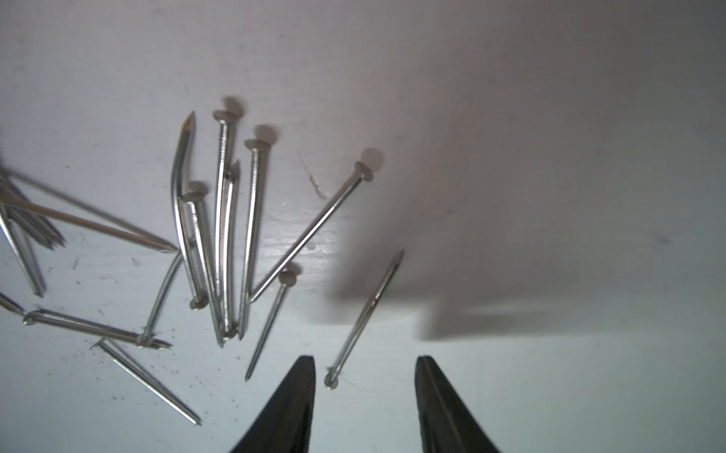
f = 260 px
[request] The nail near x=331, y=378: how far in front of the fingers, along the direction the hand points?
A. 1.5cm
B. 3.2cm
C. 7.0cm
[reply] A. 1.5cm
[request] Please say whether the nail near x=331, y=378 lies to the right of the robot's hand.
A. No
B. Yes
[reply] A. No
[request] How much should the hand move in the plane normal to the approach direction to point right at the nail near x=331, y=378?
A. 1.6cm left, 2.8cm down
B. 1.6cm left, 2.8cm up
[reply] A. 1.6cm left, 2.8cm down
